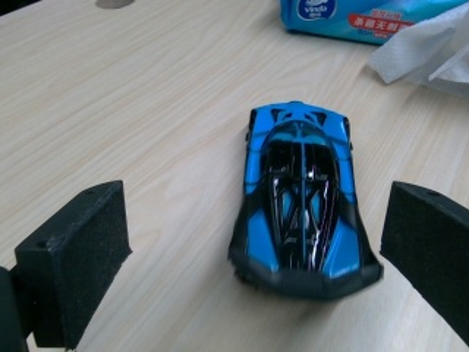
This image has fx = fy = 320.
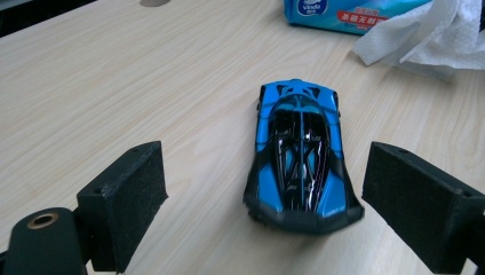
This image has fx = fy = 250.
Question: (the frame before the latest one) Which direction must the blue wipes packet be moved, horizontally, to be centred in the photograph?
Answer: Left.

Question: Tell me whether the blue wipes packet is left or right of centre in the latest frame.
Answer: Right.

